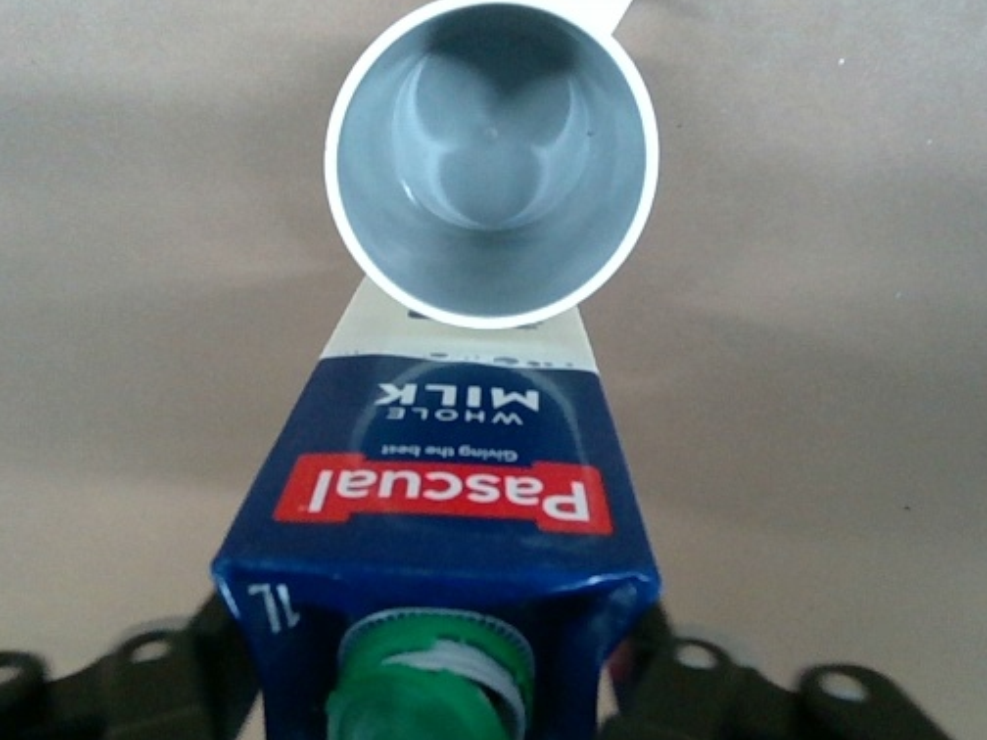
Operator: Report fingertip-to-cup range. Measure in mm. Digits only.
Robot: 168
